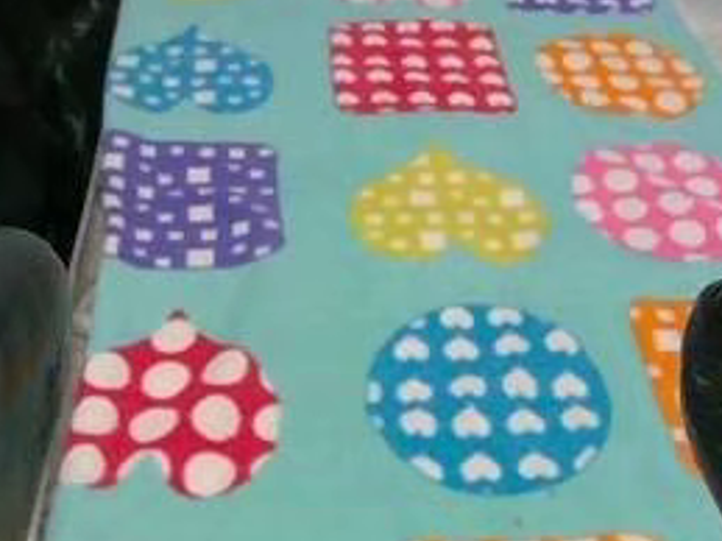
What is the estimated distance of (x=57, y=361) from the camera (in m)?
0.101

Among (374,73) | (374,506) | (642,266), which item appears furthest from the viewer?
(374,73)

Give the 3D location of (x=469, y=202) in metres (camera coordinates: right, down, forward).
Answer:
(0.071, -0.046, 0.756)

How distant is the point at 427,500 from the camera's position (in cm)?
56.3

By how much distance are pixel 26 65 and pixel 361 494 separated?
63.5 centimetres

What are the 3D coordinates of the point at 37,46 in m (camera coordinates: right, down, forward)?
(-0.295, -0.205, 1.021)

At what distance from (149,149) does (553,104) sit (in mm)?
303

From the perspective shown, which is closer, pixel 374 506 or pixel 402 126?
pixel 374 506

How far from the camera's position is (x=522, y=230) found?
0.736 metres

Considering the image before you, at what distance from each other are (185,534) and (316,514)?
0.207 ft

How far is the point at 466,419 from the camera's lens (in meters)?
0.607

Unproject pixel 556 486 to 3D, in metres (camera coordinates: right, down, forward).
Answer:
(0.096, 0.107, 0.575)

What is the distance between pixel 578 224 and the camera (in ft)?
2.444

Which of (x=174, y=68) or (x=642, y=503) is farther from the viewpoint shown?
(x=174, y=68)

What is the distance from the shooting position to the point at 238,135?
79.5cm

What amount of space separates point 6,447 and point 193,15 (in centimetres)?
86.8

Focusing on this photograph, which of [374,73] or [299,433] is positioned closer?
[299,433]

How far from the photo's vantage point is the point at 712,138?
32.91 inches

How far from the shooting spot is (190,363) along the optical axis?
24.46 inches

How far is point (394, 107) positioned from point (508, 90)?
0.093 metres

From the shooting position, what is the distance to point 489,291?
0.688 m

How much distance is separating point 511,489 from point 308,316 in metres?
0.159

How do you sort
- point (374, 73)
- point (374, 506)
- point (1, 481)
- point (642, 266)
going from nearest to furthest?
point (1, 481) < point (374, 506) < point (642, 266) < point (374, 73)
